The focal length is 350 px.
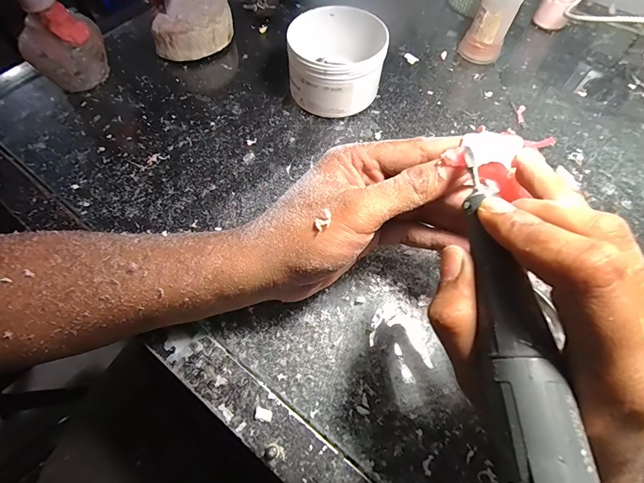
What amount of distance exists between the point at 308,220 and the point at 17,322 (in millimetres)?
178

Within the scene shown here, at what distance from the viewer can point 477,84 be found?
0.381 m

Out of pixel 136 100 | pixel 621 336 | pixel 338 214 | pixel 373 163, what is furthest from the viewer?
pixel 136 100

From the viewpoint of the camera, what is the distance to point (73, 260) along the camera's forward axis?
20.0 centimetres

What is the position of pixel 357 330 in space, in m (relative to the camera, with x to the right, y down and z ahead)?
(0.024, 0.062, 0.255)

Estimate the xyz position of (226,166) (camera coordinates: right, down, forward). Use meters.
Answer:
(-0.089, -0.069, 0.317)

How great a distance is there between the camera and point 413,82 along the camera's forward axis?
378 millimetres

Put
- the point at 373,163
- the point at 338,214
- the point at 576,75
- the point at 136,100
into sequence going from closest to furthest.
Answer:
the point at 338,214 < the point at 373,163 < the point at 136,100 < the point at 576,75

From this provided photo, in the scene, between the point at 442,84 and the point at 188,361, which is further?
the point at 442,84

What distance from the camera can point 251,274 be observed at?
7.68 inches

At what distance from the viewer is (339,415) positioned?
23.0cm

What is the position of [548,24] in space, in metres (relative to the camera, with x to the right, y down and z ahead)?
(0.262, -0.254, 0.422)

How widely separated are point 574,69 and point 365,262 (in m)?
0.338

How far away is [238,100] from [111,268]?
231 mm

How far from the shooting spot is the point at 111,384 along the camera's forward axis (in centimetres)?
45.6

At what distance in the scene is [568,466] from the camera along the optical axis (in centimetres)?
11.9

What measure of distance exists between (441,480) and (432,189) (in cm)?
16.9

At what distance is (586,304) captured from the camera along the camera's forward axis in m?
0.116

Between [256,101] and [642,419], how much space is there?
1.165 feet

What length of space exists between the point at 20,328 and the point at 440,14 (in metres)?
0.531

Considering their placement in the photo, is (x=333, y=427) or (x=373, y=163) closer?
(x=373, y=163)

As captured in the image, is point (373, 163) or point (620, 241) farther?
point (373, 163)

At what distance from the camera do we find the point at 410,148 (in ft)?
0.651
